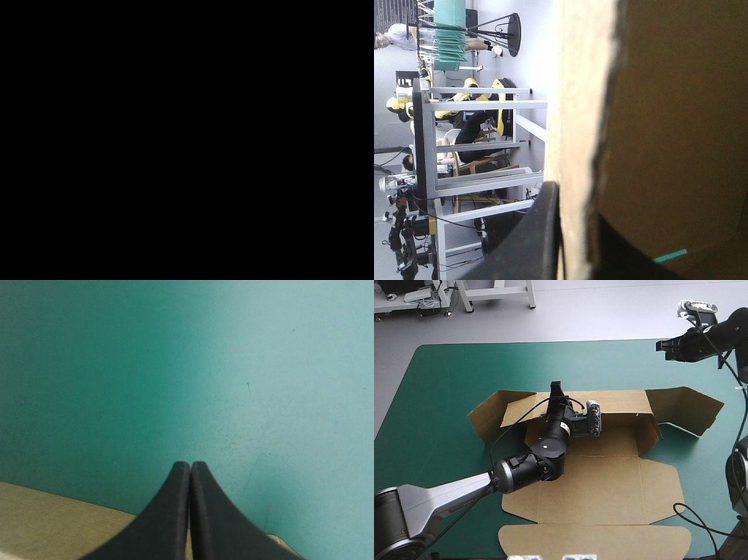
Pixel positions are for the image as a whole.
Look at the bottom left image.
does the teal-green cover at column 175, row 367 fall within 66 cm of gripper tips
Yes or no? Yes
